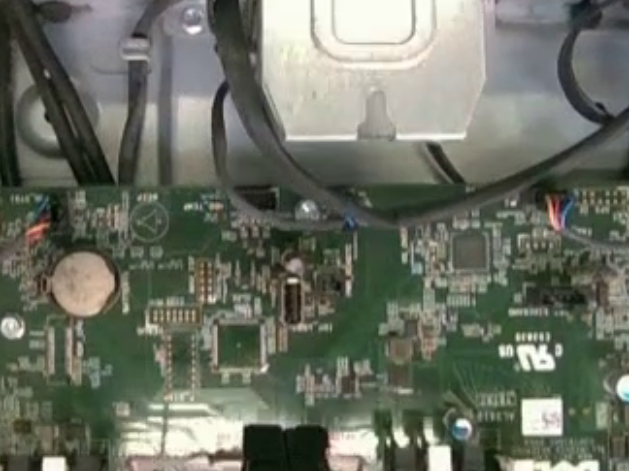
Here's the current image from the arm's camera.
Question: Is it more than 400 millimetres from the camera to point (303, 435)? Yes or no?
Answer: no

Question: Give me the direct distance from point (461, 375) to point (70, 45).
Answer: about 169 millimetres

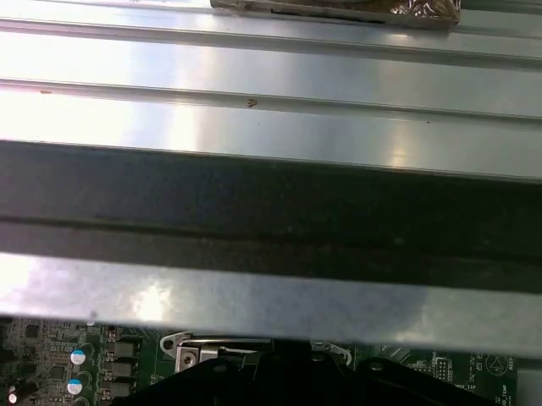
Question: Is it more than 260 millimetres from the camera to point (180, 235)? Yes or no?
Answer: no

Question: Give me the direct distance from point (279, 150) to point (230, 104).
Answer: about 44 millimetres

